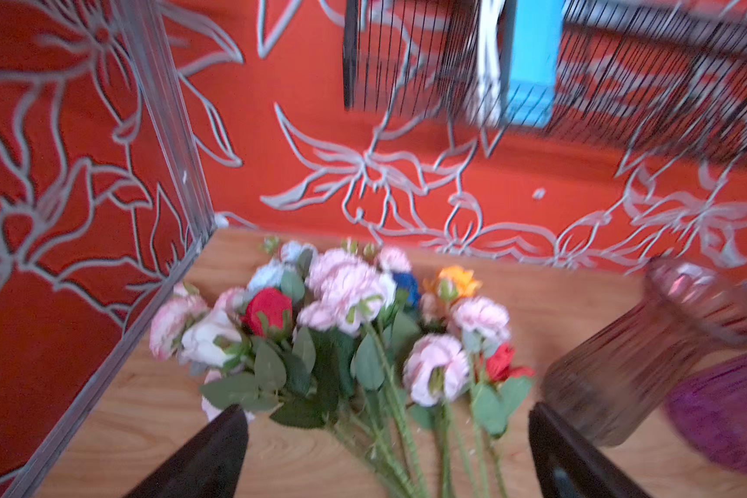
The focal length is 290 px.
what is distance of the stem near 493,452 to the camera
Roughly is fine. Around 34 centimeters.
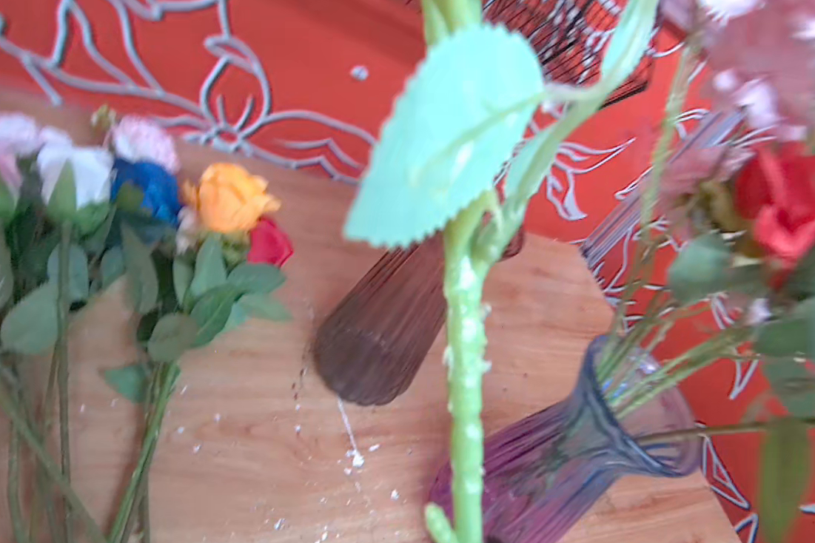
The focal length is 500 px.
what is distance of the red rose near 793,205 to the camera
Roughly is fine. Around 26 centimeters.
